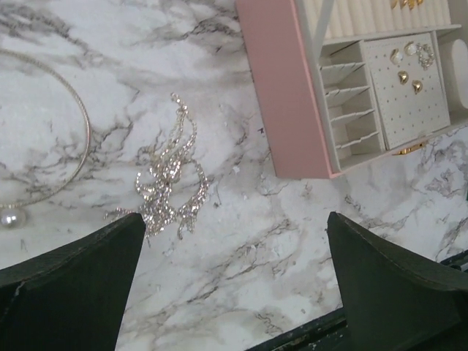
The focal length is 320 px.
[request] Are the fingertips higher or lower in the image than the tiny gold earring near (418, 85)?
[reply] Lower
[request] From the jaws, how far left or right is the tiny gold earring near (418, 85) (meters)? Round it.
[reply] Right by 0.17 meters
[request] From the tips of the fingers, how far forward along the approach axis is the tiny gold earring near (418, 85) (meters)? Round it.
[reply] Approx. 0.18 meters
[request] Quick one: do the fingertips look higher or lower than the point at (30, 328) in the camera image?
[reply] Higher
